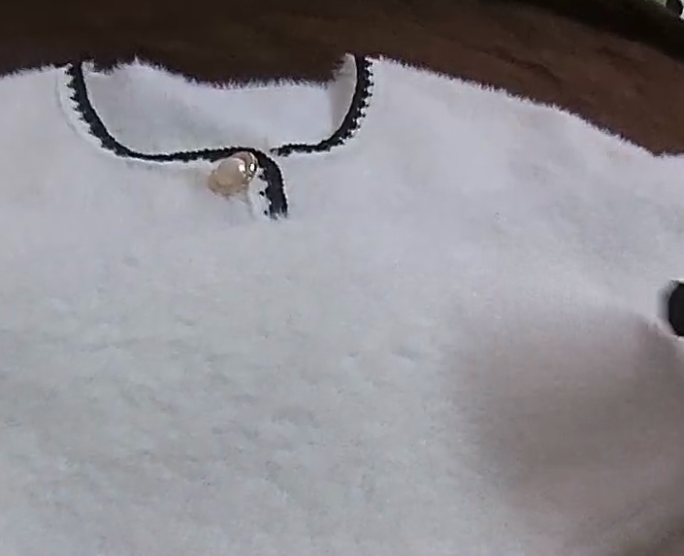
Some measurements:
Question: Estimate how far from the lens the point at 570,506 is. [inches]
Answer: about 5.5 in

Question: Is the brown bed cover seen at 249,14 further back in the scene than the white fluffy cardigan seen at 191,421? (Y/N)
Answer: Y

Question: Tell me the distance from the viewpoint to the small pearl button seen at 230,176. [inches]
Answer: about 9.1 in

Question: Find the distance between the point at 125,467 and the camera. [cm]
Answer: about 12.2 cm

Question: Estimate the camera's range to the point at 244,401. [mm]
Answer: about 140 mm

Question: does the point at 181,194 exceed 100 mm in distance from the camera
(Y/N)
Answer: Y

